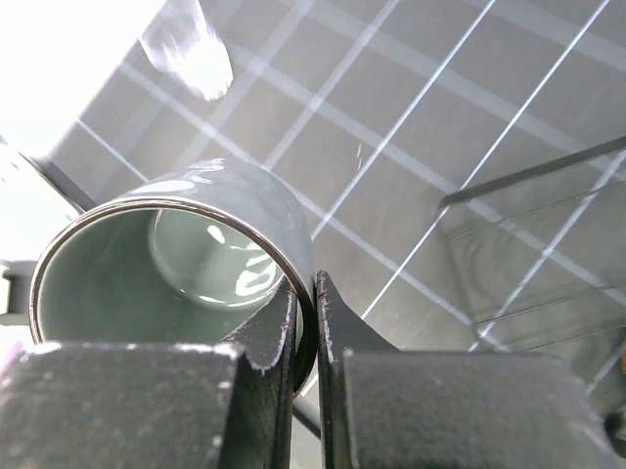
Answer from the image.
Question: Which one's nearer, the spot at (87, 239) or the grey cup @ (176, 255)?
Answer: Going with the spot at (87, 239).

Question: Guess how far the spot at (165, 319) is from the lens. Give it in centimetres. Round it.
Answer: Roughly 17 centimetres from the viewpoint.

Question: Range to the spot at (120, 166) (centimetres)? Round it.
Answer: The depth is 54 centimetres.

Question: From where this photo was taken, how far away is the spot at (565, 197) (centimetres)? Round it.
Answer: About 40 centimetres.

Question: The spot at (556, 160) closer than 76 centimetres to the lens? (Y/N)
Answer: Y

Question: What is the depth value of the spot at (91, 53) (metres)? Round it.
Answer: Somewhere near 0.58 metres.

